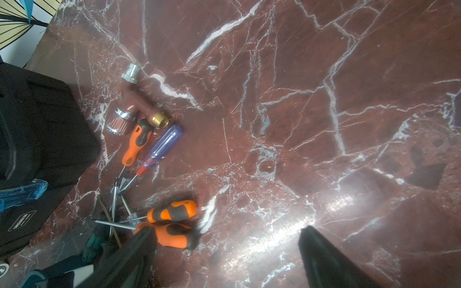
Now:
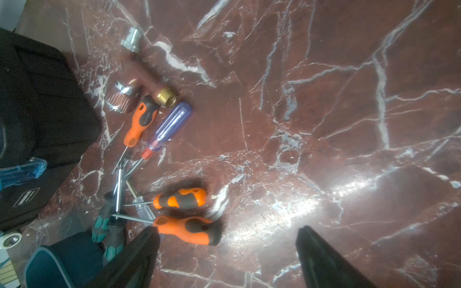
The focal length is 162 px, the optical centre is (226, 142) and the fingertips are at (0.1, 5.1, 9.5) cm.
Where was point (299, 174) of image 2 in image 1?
[276, 181]
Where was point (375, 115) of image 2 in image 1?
[331, 128]
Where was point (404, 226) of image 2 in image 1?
[367, 221]
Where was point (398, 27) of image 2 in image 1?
[339, 60]
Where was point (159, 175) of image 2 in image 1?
[153, 191]
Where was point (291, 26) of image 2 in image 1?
[260, 61]
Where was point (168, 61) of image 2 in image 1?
[162, 89]
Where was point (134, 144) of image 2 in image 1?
[131, 163]
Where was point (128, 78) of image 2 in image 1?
[127, 104]
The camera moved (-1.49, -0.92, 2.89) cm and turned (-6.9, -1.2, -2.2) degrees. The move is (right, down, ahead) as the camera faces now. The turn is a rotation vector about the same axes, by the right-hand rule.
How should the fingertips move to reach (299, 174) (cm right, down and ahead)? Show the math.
Match in image 1: (276, 181)
Lens distortion: small
Corrected for the turn = (276, 181) rotated by (6.9, 1.2, 2.2) degrees = (277, 163)
Disparity in x = 277 − 299 = -22 px
Pixels from centre = 277 − 226 = 51 px
Depth = (focal length × move right − pixels from centre × move ahead) / disparity = (162 × (-1.49) − 51 × 2.89) / (-22) = (-241.38 − 147.39) / (-22) = -388.77 / (-22) = 17.7 cm
Right of the camera ≈ 7.9 cm
Down from the camera ≈ 3.3 cm
From the fingertips = (right, down, depth) − fingertips = (7.9, 3.3, 17.7) − (0.1, 5.1, 9.5) = (7.8, -1.8, 8.2) cm
Between the fingers? no
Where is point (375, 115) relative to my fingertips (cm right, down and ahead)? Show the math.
Match in image 1: (331, 128)
Lens distortion: small
Corrected for the turn = (331, 128) rotated by (6.9, 1.2, 2.2) degrees = (339, 112)
Disparity in x = 339 − 375 = -36 px
Pixels from centre = 339 − 226 = 113 px
Depth = (focal length × move right − pixels from centre × move ahead) / disparity = (162 × (-1.49) − 113 × 2.89) / (-36) = (-241.38 − 326.57) / (-36) = -567.95 / (-36) = 15.8 cm
Right of the camera ≈ 14.6 cm
Down from the camera ≈ -2.4 cm
From the fingertips = (right, down, depth) − fingertips = (14.6, -2.4, 15.8) − (0.1, 5.1, 9.5) = (14.5, -7.5, 6.3) cm
Between the fingers? no
